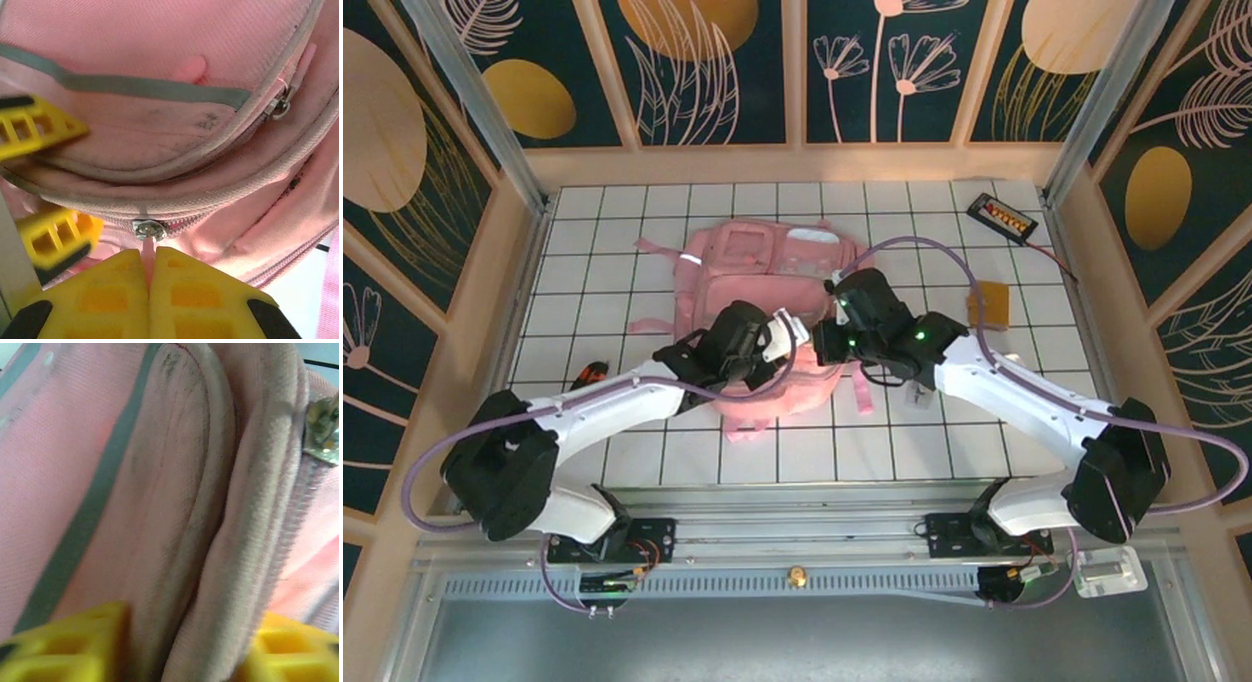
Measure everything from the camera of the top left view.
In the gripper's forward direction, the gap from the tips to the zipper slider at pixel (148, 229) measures 2.3 centimetres.
